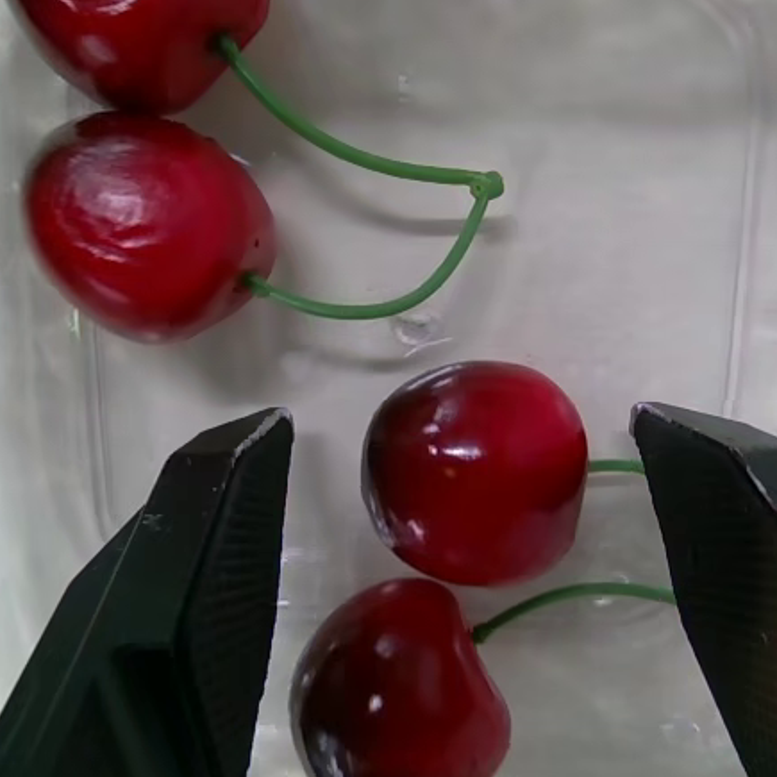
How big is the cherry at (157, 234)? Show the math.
Physical size ~ 3.1 cm
Opposite edges: (56, 133), (233, 310)
Size in the image = sqrt((233 - 56)**2 + (310 - 133)**2) = 250 px
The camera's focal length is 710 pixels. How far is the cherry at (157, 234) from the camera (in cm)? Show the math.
Distance from the camera = focal length * physical size / size in the image = 710 * 3.1 / 250 = 8.8 cm
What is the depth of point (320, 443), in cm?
11.0
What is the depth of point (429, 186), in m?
0.10
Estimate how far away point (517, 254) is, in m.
0.11
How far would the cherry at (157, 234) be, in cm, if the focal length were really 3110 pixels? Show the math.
Distance from the camera = focal length * physical size / size in the image = 3110 * 3.1 / 250 = 38.6 cm
